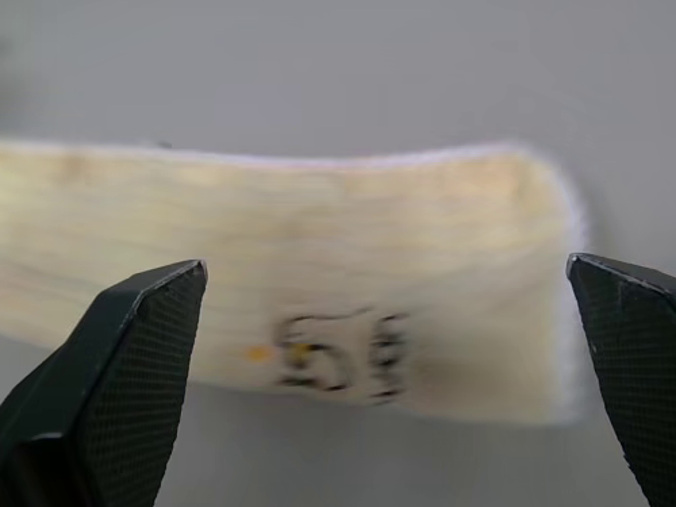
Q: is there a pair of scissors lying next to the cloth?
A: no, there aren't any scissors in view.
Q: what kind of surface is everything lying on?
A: it's a plain, smooth-looking grey surface.
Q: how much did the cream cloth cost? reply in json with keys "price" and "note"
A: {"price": null, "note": "can't tell the price from the photo"}
Q: What distance separates the spot at (338, 354) from point (14, 429), in cm?
A: 13.0 cm
